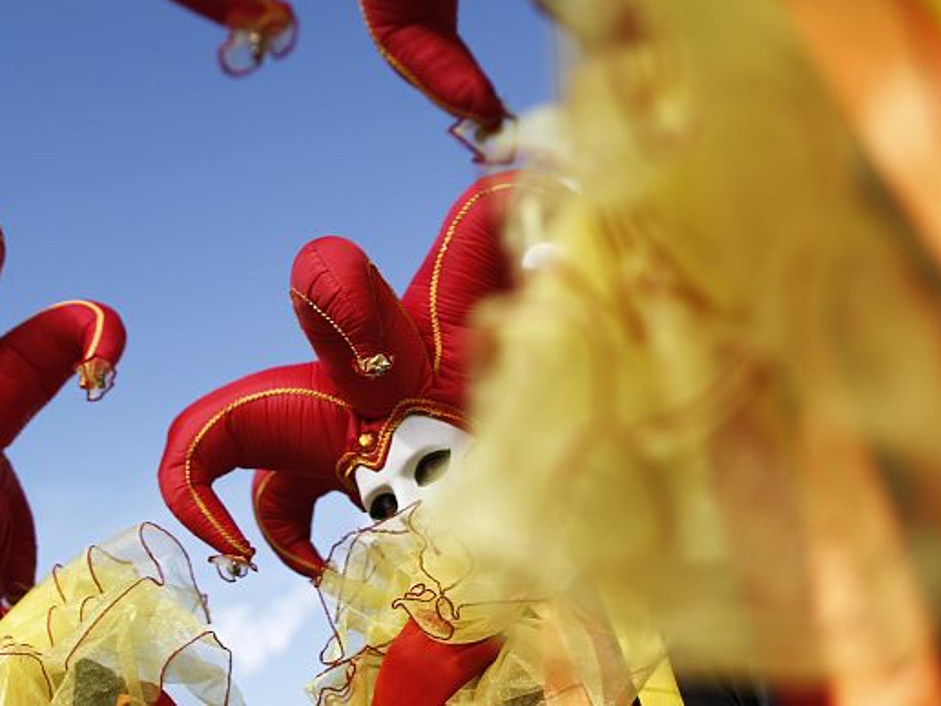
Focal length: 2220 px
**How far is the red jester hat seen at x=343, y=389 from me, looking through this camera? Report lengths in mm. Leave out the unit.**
2356

